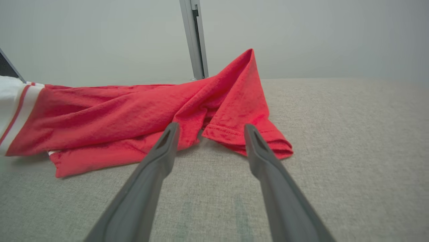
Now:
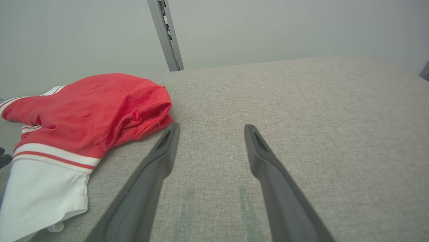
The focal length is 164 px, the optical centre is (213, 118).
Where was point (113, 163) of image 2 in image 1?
hidden
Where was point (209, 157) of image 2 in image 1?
[250, 179]
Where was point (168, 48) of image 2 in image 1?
[196, 55]
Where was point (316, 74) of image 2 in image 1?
[356, 98]
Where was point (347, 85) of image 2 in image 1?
[391, 113]
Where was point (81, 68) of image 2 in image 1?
[110, 68]
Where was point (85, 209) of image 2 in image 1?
hidden
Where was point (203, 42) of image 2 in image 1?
[231, 52]
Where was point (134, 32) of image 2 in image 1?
[164, 38]
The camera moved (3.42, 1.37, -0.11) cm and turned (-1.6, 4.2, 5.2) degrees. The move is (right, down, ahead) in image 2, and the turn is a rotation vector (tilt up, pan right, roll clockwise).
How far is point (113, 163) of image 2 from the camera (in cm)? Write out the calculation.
Same point in image 1: hidden, so can't triangulate
Depth ≈ 18.3 cm
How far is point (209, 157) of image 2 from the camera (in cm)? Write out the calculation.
Same point in image 1: (250, 179)
Lens distortion: small
With the camera's turn undone = (250, 179) rotated by (1.6, -4.2, -5.2) degrees = (242, 170)
Disparity in x = 242 - 209 = 33 px
Pixels from centre = 242 - 213 = 29 px
Depth = (focal length * move right - pixels from centre * move ahead) / disparity = (164 * 3.42 - 29 * (-0.11)) / 33 = (560.88 - (-3.19)) / 33 = 564.07 / 33 = 17.1 cm
